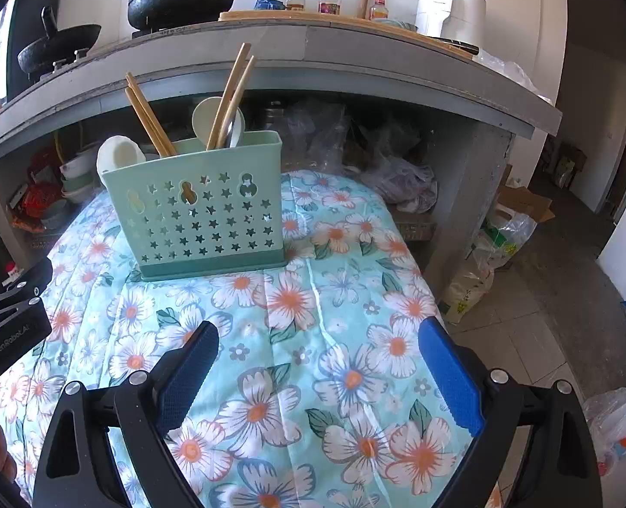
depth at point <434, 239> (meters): 0.660
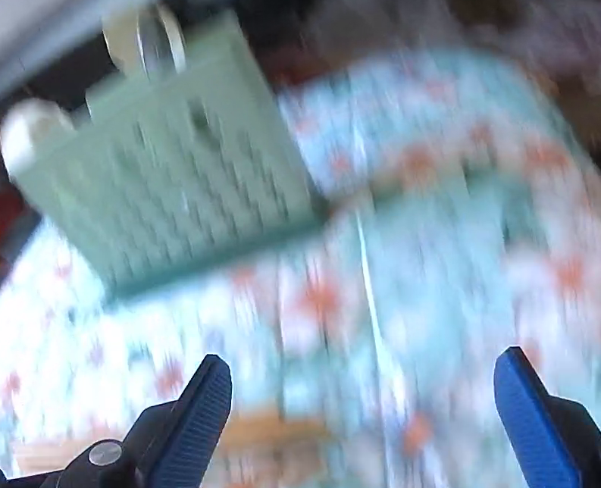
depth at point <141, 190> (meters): 0.287
